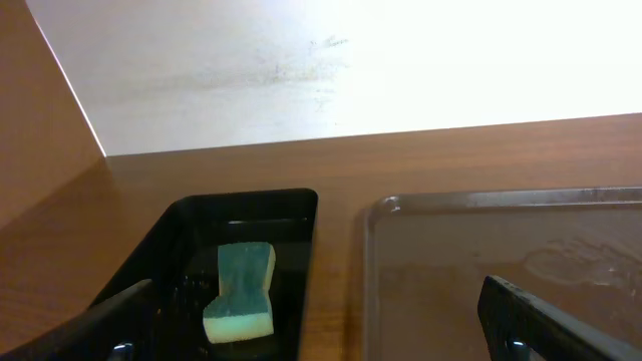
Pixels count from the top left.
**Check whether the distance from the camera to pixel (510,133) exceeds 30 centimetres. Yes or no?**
yes

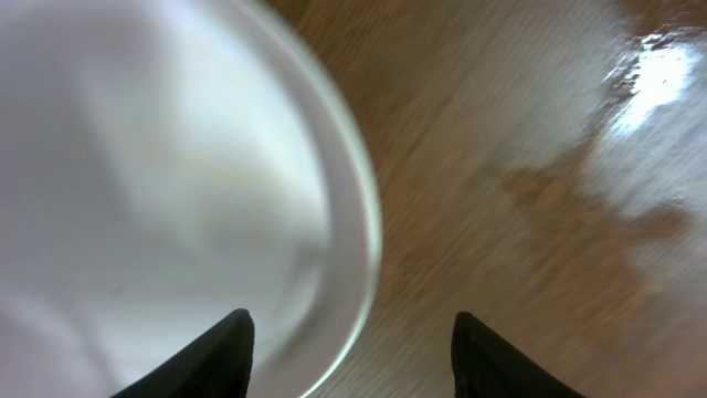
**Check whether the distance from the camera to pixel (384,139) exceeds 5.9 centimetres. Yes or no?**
yes

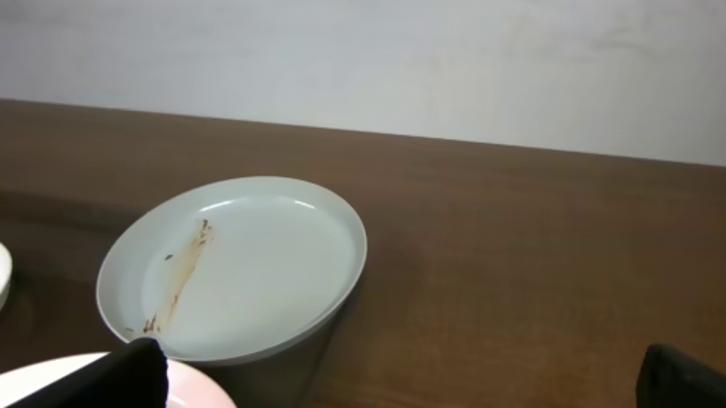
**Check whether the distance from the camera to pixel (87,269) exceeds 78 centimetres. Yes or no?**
no

